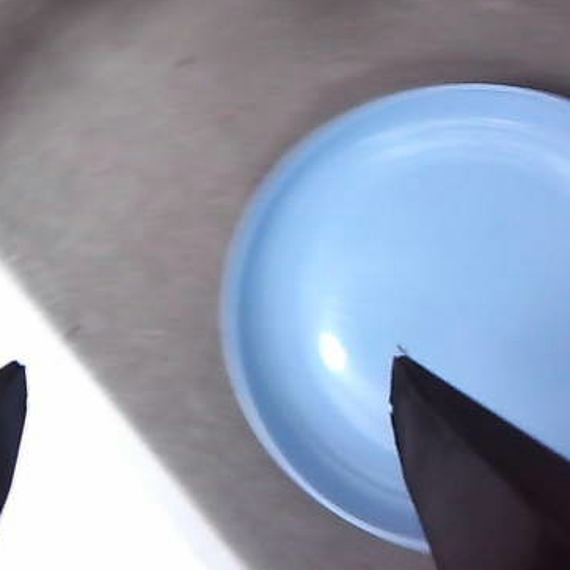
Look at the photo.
Need to know: does aligning with the blue plate seen at (x=484, y=230) require a leftward move of the jaws? Answer: nope
how far ahead of the gripper tips is the blue plate seen at (x=484, y=230) along its axis
Measure in mm. Roughly is fine. Answer: 192
